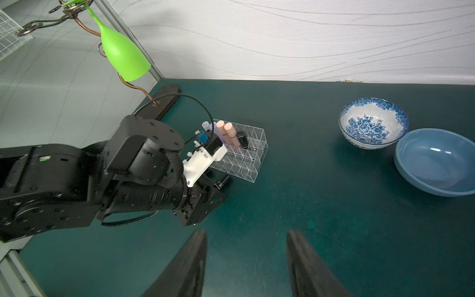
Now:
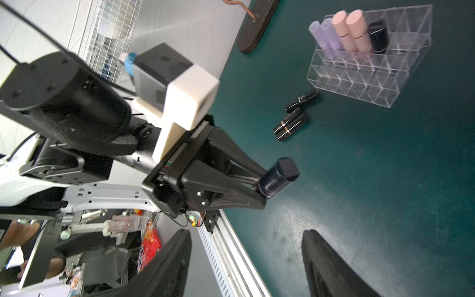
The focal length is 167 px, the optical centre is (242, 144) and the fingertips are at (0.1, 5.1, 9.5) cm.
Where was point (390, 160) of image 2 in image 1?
[259, 219]
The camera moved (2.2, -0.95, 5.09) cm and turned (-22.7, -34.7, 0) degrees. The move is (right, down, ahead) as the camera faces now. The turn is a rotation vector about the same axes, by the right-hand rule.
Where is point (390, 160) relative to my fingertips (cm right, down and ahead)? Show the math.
Match in image 1: (259, 219)
Lens distortion: small
Corrected for the turn = (259, 219) rotated by (22.7, 34.7, 0) degrees = (377, 157)
Shift in x = 377 - 390 = -13 px
Pixels from centre = 377 - 242 = 135 px
Depth = (focal length * move right - pixels from centre * move ahead) / shift = (167 * 2.2 - 135 * 5.09) / (-13) = (367.4 - 687.15) / (-13) = -319.75 / (-13) = 24.6 cm
Right of the camera ~ 21.9 cm
Down from the camera ~ 2.2 cm
Offset = (right, down, depth) - fingertips = (21.9, 2.2, 24.6) - (0.1, 5.1, 9.5) = (21.8, -2.9, 15.1) cm
Would the fingertips close on that exact spot? no
